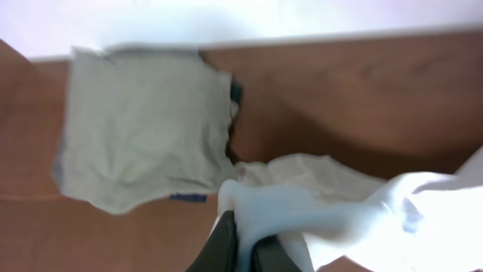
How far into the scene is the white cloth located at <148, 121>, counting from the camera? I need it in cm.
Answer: 40.9
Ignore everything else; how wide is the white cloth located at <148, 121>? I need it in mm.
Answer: 275
